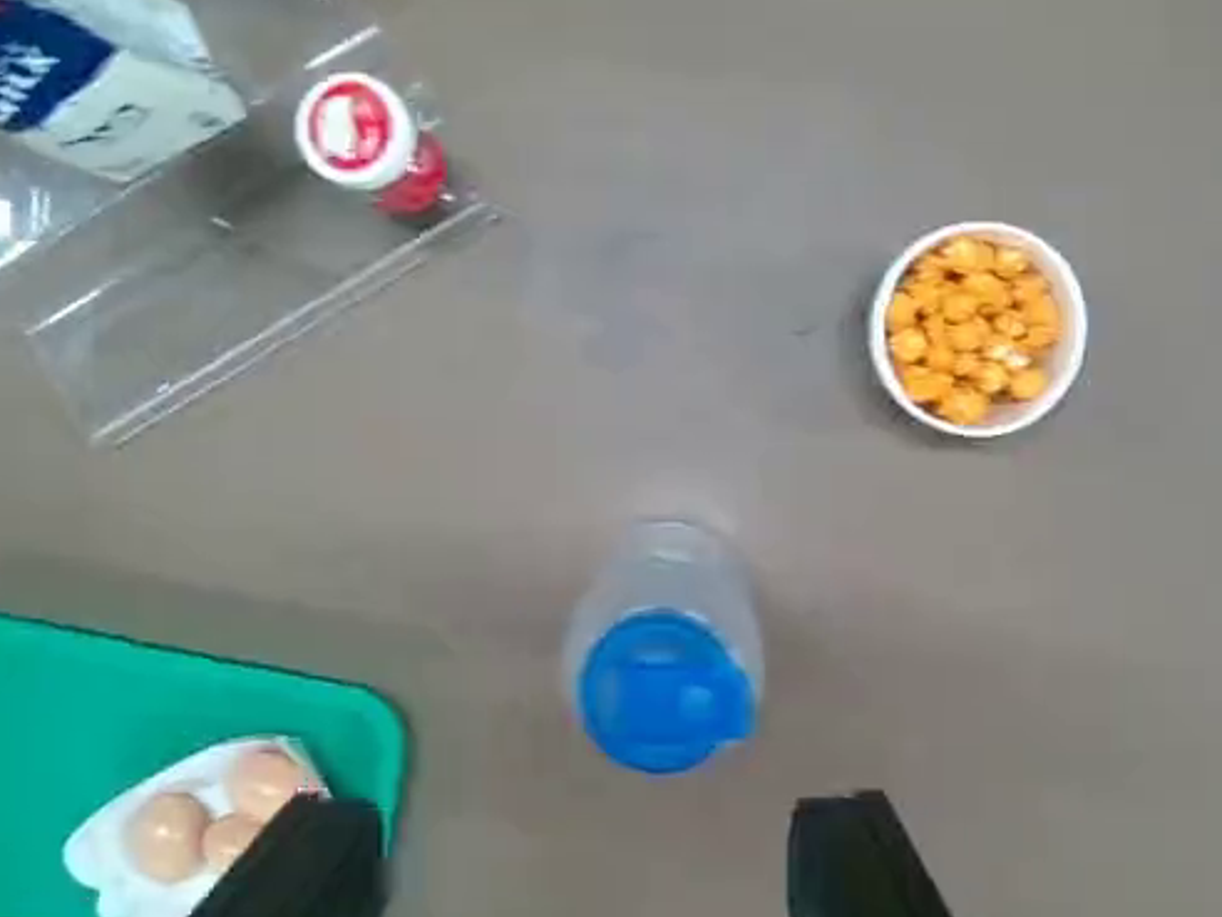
Query: The blue cap less wide than 0.11 m?
Result: Yep
